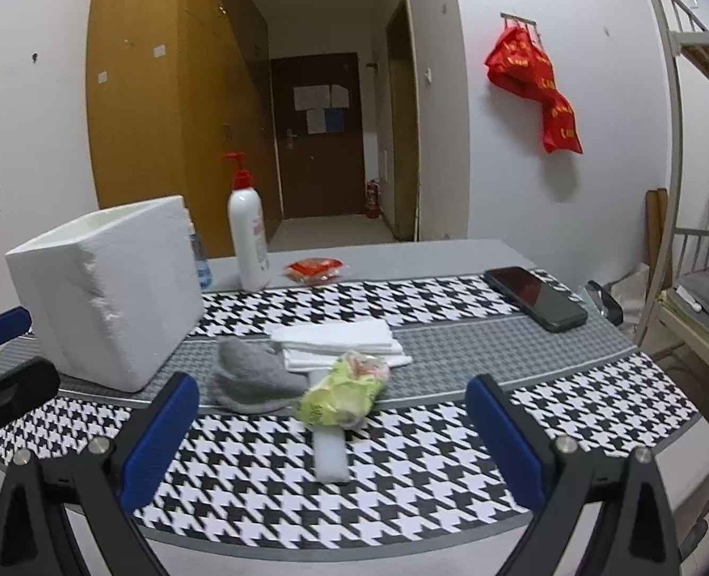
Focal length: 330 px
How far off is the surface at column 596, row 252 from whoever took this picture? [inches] 58.3 inches.
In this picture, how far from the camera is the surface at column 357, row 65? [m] 3.172 meters.
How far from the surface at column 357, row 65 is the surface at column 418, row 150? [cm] 212.1 centimeters.
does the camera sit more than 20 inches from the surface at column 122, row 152 Yes.
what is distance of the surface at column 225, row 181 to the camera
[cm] 184.9 centimeters.
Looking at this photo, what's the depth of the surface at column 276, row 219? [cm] 347.0 centimeters.
